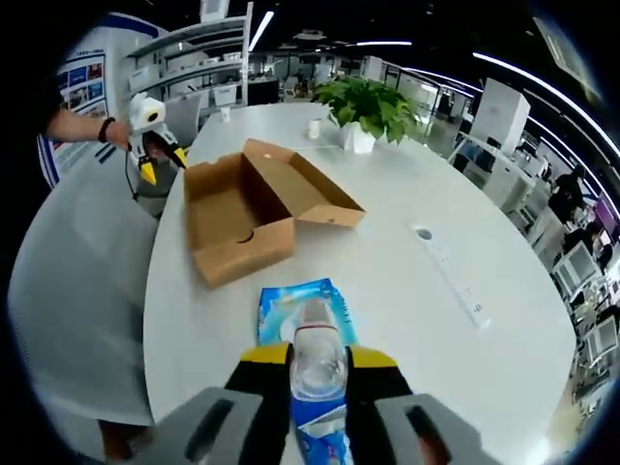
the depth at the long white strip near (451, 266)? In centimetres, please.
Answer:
38 centimetres from the camera.
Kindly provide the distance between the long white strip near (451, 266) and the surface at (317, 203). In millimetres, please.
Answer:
Close to 328 millimetres.
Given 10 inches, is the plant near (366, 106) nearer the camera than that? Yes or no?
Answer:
no
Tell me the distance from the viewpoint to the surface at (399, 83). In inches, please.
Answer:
Close to 164 inches.
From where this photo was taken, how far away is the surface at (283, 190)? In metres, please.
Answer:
Around 0.42 metres.
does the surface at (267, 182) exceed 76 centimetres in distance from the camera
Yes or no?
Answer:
no
